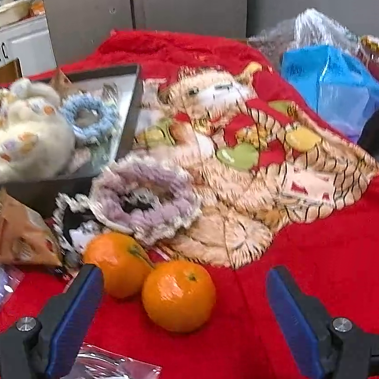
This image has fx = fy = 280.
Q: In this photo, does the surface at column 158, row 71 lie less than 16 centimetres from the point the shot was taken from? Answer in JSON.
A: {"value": false}
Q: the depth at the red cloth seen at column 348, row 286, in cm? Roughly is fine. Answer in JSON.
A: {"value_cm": 14}
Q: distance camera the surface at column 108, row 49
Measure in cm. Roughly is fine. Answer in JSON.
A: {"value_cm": 46}
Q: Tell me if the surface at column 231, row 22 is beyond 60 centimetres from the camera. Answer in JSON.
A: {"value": true}
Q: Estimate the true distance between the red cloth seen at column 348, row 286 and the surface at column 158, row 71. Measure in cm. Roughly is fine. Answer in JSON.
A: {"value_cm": 35}
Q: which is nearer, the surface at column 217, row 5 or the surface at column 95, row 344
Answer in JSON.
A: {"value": "surface at column 95, row 344"}
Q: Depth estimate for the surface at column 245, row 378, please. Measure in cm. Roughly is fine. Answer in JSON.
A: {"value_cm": 11}
